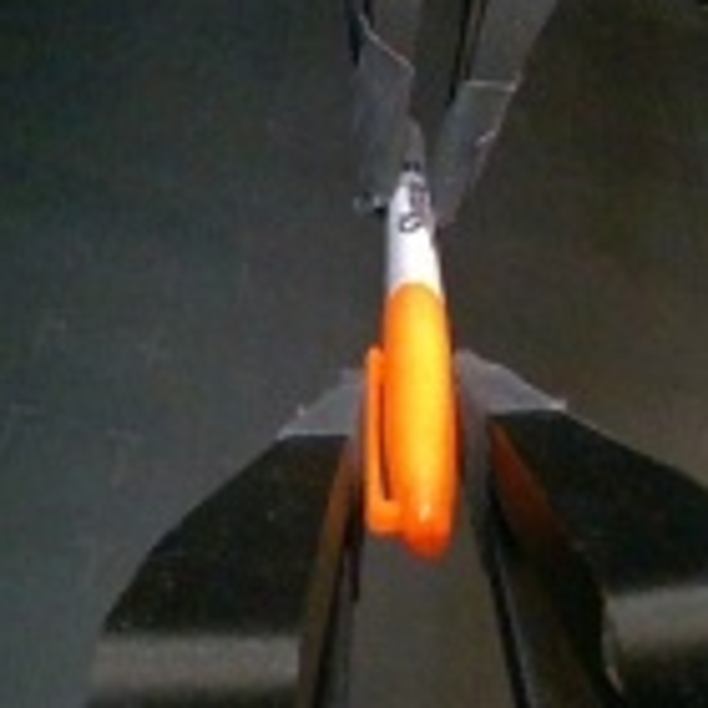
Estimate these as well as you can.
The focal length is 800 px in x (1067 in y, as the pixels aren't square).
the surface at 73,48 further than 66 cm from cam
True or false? False
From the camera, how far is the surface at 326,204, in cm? The depth is 46.2 cm.
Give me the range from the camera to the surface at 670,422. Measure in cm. Its depth is about 43.1 cm.
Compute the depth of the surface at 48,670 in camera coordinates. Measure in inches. That's 12.5 in.
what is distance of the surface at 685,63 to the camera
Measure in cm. It's 61.2 cm away.
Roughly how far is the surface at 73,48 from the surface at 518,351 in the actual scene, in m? Around 0.304 m, point to point.
